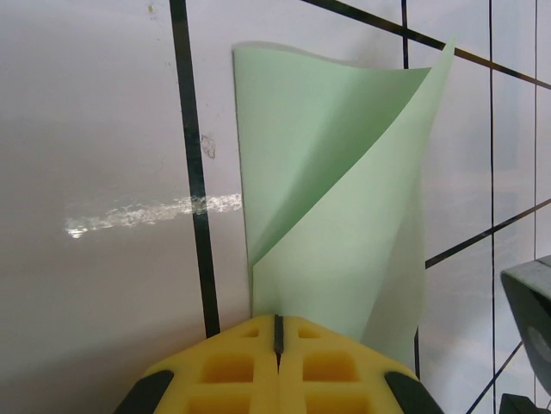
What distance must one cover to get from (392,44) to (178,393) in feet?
0.448

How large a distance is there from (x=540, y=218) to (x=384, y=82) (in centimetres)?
25.1

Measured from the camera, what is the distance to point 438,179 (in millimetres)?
161

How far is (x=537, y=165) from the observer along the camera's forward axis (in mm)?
277

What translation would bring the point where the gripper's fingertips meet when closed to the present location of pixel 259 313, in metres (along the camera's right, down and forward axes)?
(-0.005, -0.005, 0.000)

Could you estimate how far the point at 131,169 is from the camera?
0.232ft

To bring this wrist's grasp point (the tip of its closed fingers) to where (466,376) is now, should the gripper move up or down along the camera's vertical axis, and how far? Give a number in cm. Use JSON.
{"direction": "down", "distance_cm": 6.2}

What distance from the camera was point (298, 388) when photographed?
0.059 metres

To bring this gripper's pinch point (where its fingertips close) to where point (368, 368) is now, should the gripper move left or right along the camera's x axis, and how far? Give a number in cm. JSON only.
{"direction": "right", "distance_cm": 1.7}

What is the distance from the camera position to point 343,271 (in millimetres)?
116

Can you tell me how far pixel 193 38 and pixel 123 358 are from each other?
2.85 inches

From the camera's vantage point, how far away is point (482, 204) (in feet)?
0.656

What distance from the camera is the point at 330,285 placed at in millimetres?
112

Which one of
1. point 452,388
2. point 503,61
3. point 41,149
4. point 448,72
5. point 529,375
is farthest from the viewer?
point 529,375

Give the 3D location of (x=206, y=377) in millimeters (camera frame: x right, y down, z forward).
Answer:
(-14, 34, 69)

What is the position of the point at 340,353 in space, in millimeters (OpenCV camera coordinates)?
(14, 30, 71)

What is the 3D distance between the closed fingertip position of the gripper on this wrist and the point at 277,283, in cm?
1.4

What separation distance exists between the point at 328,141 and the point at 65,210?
0.251ft

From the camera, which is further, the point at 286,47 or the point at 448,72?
the point at 448,72

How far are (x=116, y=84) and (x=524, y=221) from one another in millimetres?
296

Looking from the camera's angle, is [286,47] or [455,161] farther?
[455,161]

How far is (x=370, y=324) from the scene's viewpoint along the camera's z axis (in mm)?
128

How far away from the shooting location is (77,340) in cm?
6.5

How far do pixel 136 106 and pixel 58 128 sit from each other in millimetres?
15

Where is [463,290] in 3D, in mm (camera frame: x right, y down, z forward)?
(105, 45, 186)

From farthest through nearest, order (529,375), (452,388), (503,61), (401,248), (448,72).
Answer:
(529,375) > (503,61) > (452,388) > (448,72) > (401,248)

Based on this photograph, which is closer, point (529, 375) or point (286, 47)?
point (286, 47)
